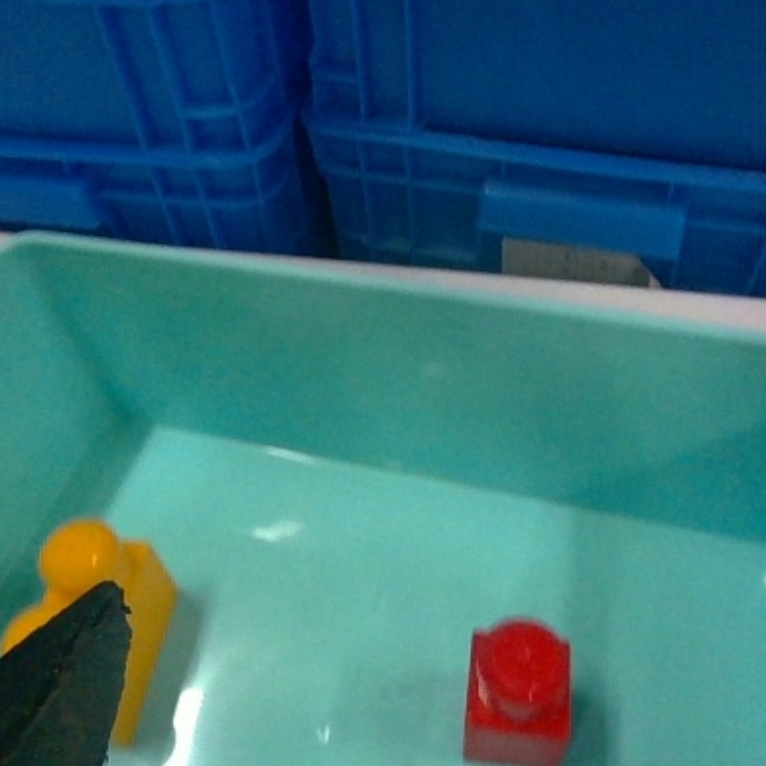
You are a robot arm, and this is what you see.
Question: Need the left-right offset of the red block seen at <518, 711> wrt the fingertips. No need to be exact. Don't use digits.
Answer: Three centimetres to the right

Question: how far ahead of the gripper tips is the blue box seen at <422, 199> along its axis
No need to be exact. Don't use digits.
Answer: Thirty-six centimetres

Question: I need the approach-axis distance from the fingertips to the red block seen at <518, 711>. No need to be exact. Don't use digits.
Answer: Eight centimetres

